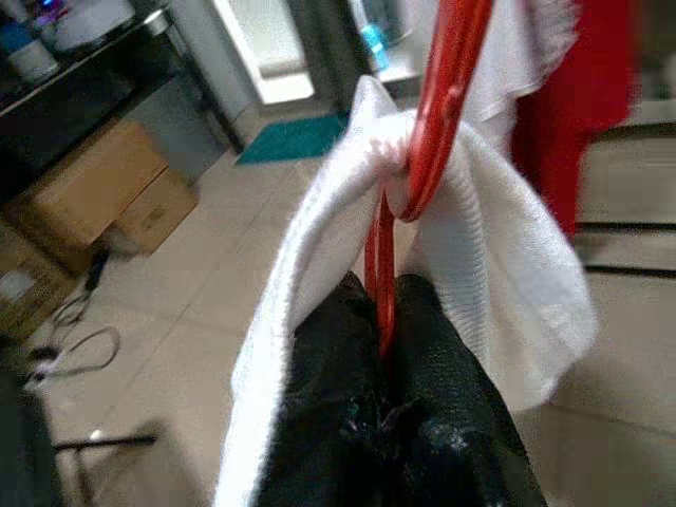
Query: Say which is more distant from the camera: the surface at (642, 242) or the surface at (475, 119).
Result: The surface at (642, 242)
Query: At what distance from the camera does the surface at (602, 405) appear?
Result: 819 millimeters
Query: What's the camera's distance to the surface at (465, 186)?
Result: 74 millimeters
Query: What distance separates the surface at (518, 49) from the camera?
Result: 592 millimeters
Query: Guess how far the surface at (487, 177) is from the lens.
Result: 81 millimeters
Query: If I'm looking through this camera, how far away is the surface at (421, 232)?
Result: 81 millimeters
